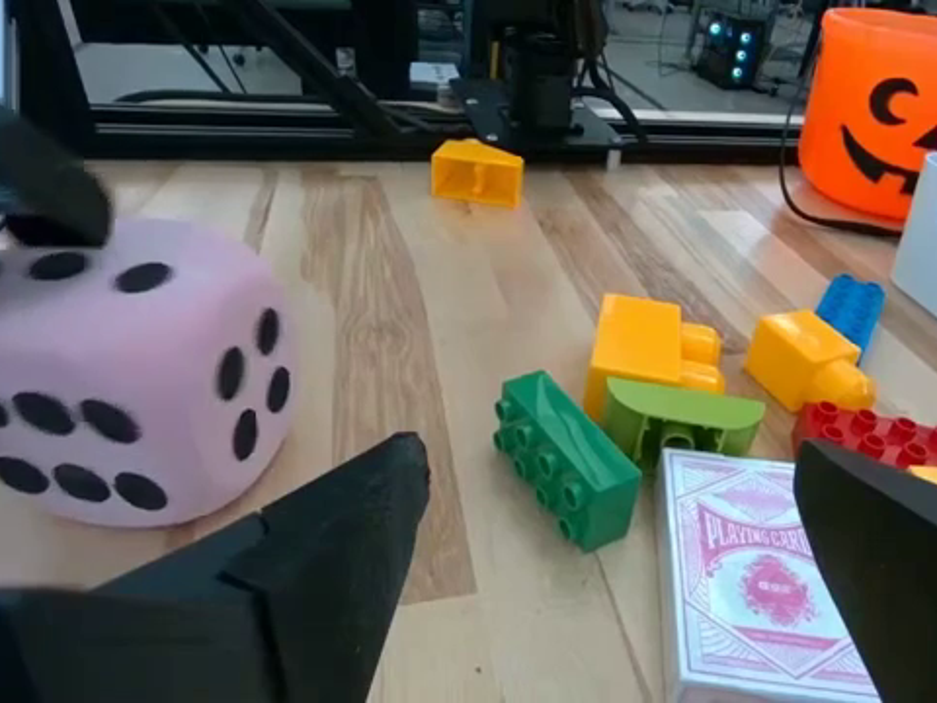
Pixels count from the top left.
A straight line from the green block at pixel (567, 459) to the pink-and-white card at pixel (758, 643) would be 8.0 cm long.
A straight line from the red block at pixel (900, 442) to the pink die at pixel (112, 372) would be 27.8 cm long.
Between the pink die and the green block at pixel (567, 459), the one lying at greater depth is the green block.
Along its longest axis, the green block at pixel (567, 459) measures 6.8 cm.
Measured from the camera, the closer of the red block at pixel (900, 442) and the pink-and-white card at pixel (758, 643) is the pink-and-white card.
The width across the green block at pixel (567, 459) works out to 3.3 cm.
